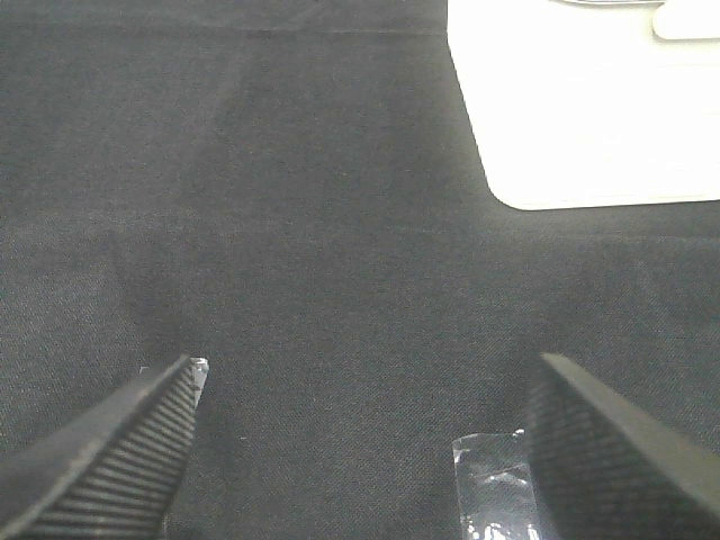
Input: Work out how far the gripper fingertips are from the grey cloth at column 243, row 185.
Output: 409 millimeters.
